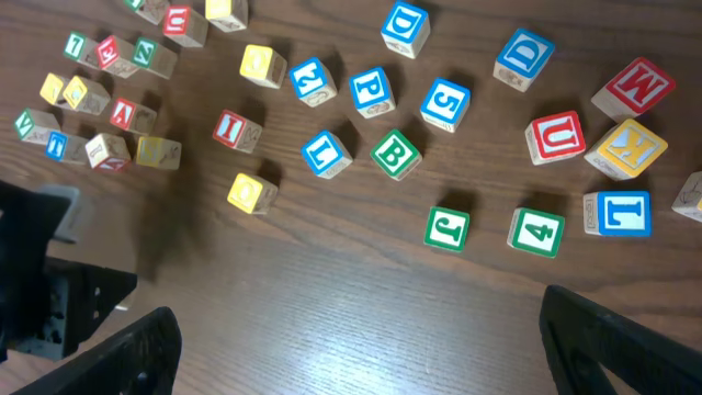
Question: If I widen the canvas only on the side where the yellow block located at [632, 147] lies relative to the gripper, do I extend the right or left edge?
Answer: right

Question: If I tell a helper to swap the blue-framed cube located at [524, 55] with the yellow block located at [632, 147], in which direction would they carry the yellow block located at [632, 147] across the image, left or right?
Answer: left

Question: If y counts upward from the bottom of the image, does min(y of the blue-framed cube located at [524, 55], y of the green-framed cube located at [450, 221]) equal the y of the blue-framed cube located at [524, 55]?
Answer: no

